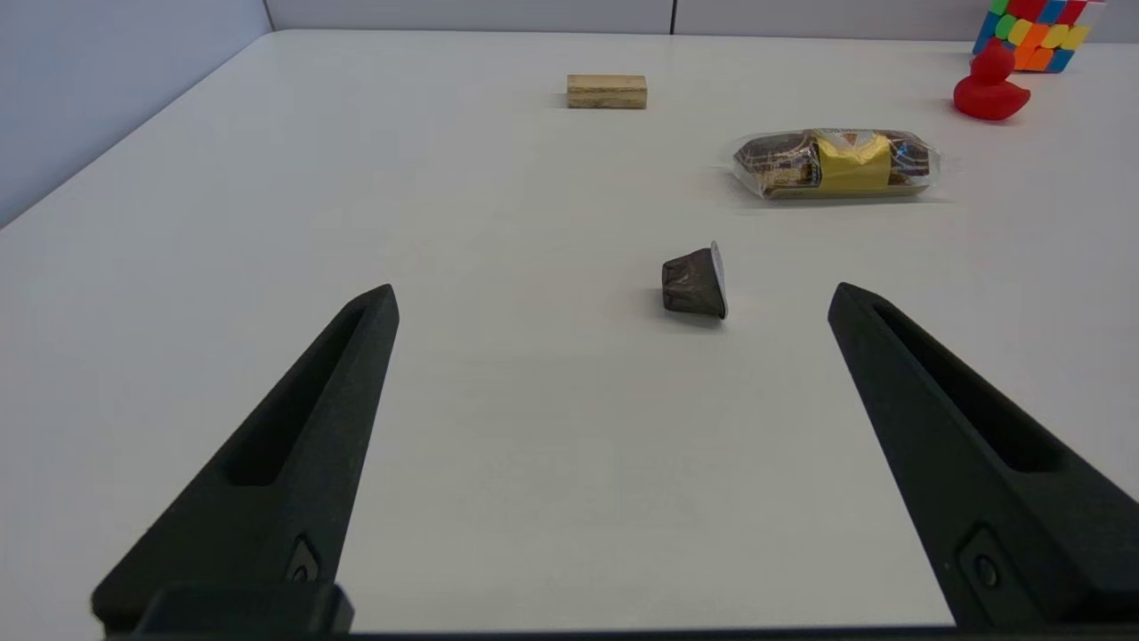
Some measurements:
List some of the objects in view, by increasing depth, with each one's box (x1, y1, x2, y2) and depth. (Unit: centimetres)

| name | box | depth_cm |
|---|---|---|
| brown coffee capsule | [662, 242, 727, 319] | 25.4 |
| packaged chocolate cake | [732, 129, 940, 199] | 32.6 |
| red rubber duck | [954, 44, 1030, 121] | 41.7 |
| wooden block | [567, 75, 647, 110] | 42.3 |

